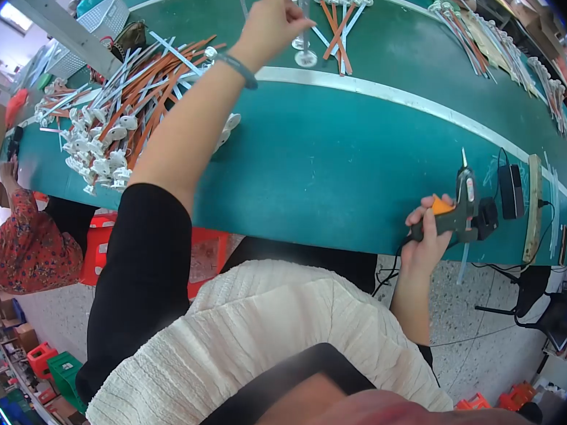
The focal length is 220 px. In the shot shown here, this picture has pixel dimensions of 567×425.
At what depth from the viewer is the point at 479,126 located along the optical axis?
13.95 inches

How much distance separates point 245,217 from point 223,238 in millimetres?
632

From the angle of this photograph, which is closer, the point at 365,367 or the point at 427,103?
the point at 365,367

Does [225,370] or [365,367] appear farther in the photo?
[365,367]

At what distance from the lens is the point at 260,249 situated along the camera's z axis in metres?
0.53

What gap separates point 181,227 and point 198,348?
154 millimetres

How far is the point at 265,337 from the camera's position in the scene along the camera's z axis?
180 millimetres

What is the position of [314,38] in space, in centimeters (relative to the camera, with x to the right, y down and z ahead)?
(7.4, -39.7, 39.1)

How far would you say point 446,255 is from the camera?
28.8 centimetres

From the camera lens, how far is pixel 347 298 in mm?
257

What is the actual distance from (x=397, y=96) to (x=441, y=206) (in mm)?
249

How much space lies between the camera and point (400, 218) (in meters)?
0.37

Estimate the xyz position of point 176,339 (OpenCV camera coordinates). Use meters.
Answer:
(-0.075, 0.091, 0.126)

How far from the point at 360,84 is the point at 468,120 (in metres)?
0.28

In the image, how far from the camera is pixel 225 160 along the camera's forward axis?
0.40 metres

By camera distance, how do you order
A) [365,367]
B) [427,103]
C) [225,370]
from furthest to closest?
[427,103] > [365,367] > [225,370]

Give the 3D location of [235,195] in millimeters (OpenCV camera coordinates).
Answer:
(-86, -31, 391)

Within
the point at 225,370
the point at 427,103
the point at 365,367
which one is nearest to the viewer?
the point at 225,370

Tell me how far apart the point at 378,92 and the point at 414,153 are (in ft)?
0.46

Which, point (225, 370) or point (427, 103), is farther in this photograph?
point (427, 103)

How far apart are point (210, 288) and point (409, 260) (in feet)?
0.98

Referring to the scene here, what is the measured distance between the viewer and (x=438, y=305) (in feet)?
3.19

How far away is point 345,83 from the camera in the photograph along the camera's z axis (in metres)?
0.38
